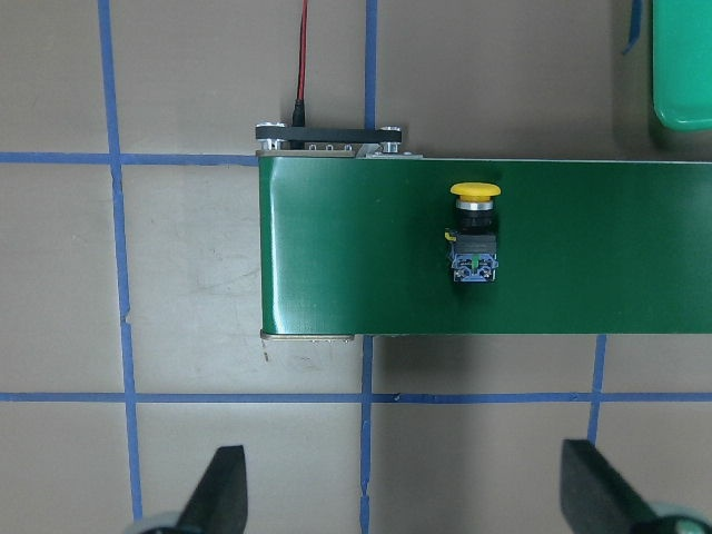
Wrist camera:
Need depth of the yellow button @ 473,191 from the camera. Report lengths in centimeters. Round it. Answer: 42 cm
Side of the yellow button @ 473,191 with respect to the end effector: left or right? Answer: right
